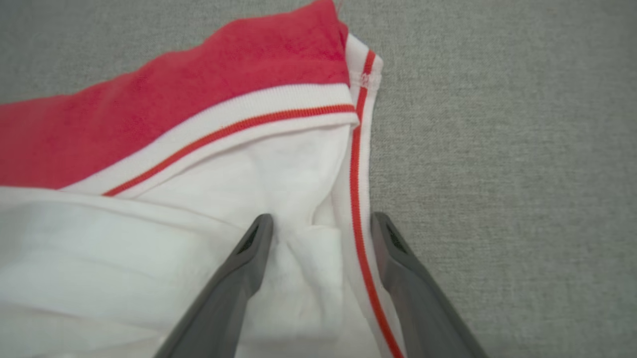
If you stretched a string from the spot at pixel [240, 161] straight to the spot at pixel [128, 241], how long would it be (cm)?
=> 5.7 cm.
The spot at pixel [62, 14] nearer to the lens than the spot at pixel [73, 336]?
=> No.
Tell me the distance from the viewpoint to the spot at pixel [147, 90]. (Unit: cm)
=> 10.7 cm.
From where this photo was taken, how far away is the spot at pixel [240, 161] (cm)?
=> 10.3 cm.
What is the Euclidean distance between the spot at pixel [62, 14] and the spot at pixel [389, 137] (cm)?
=> 21.5 cm.
